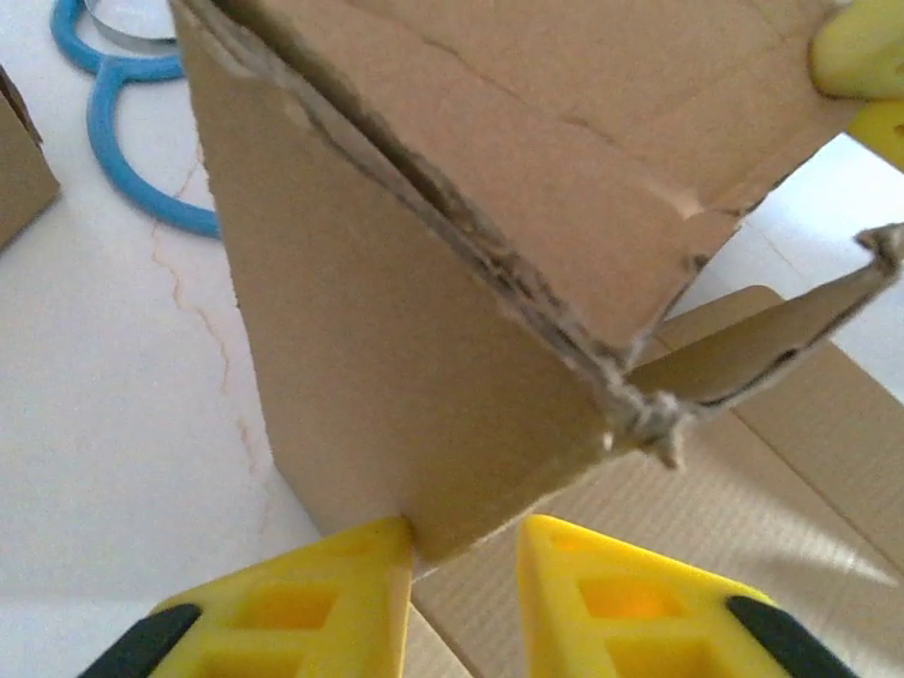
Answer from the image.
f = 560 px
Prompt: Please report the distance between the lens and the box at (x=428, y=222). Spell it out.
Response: Five centimetres

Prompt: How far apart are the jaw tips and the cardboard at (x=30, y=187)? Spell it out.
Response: Nineteen centimetres

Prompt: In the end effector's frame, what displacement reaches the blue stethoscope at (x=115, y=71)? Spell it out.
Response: Left by fourteen centimetres; up by seven centimetres; forward by eighteen centimetres

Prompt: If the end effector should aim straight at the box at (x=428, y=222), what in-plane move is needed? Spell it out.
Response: Left by zero centimetres; up by six centimetres

